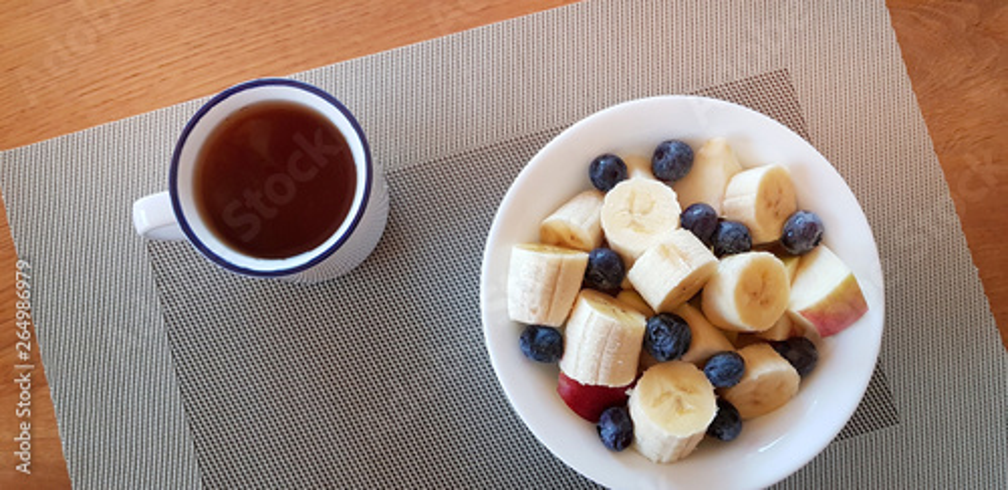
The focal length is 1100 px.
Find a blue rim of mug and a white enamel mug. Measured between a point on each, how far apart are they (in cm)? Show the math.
Blue rim of mug: pixel (200, 115), depth ≈ 45.4 cm
White enamel mug: pixel (299, 267), depth ≈ 45.6 cm
Offset in the image plane ≈ 7.4 cm
Depth offset = 45.6 − 45.4 = 0.2 cm
Total distance = √(offset in the image plane² + depth offset²) = √(7.4² + 0.2²) = 7.4 cm
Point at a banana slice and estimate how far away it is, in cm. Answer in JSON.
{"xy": [670, 410], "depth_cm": 45.2}
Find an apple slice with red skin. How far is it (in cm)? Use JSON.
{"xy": [589, 398], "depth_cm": 46.9}
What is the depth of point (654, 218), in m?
0.463
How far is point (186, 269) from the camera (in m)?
0.541
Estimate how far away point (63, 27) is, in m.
0.548
